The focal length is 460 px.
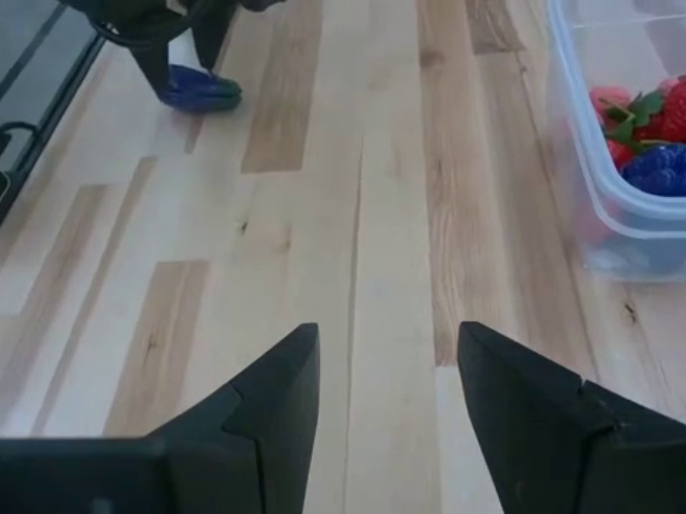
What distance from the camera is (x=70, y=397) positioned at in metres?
0.261

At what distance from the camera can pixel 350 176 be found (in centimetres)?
32.2

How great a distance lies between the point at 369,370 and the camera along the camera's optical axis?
24.3cm

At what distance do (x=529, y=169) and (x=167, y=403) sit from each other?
0.854 ft

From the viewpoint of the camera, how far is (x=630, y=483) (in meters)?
0.051

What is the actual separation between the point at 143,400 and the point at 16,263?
15.8 cm

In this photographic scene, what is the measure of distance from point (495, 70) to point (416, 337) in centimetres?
23.3

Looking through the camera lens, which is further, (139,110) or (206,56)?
(139,110)

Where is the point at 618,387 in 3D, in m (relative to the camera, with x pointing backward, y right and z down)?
(-0.219, 0.132, 0.063)

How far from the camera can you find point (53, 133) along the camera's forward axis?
0.406 metres

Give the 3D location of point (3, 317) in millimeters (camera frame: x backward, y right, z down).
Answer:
(-300, -220, 39)

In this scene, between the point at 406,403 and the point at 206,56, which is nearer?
the point at 406,403

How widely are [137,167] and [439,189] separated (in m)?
0.232

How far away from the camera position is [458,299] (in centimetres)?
25.8

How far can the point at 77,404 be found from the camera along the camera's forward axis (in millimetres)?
258

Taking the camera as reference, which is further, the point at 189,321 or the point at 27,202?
the point at 27,202

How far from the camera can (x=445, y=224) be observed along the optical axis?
0.943 feet

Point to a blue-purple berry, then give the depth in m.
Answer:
(676, 169), 0.226 m
